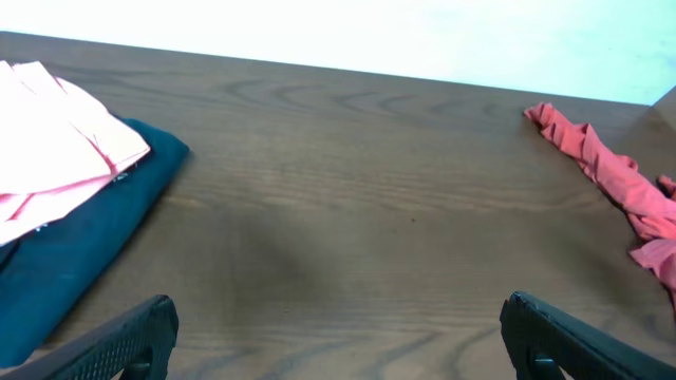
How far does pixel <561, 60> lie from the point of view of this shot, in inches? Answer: about 30.1 in
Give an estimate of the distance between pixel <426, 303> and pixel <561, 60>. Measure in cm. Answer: about 66.7 cm
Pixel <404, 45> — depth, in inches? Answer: about 27.2 in
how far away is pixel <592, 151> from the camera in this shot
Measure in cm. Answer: about 65.2 cm
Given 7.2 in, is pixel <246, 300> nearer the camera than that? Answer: no
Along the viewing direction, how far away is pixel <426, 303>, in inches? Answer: about 17.4 in
